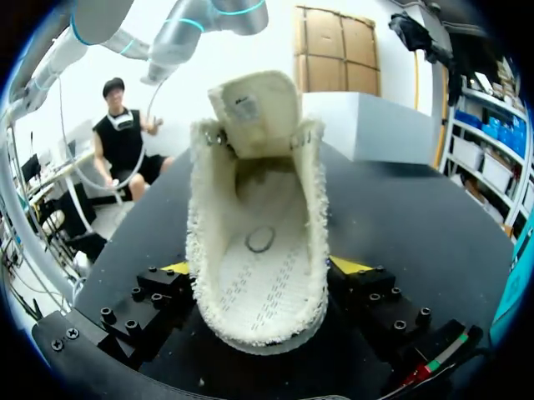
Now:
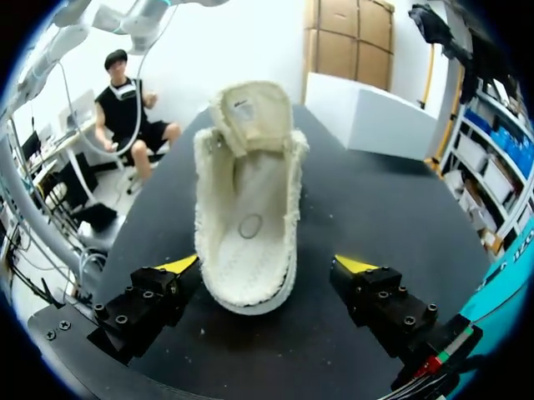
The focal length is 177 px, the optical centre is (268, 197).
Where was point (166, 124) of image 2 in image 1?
[163, 158]
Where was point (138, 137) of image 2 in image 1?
[136, 171]
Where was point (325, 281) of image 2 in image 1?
hidden
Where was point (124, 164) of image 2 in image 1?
[123, 198]
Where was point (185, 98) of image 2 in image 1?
[182, 132]
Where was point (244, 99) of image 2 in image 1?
[246, 95]
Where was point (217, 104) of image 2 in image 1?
[218, 93]
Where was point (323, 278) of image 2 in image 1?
hidden
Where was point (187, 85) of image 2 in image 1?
[183, 118]
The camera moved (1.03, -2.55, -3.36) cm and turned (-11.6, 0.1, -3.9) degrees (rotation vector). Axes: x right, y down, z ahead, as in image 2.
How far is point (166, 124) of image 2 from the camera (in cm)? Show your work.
In image 1: (163, 158)
Lens distortion: too large to triangulate
Estimated depth ≈ 112.0 cm
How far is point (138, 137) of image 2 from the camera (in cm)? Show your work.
In image 1: (136, 171)
Lens distortion: too large to triangulate
Estimated depth ≈ 107.5 cm
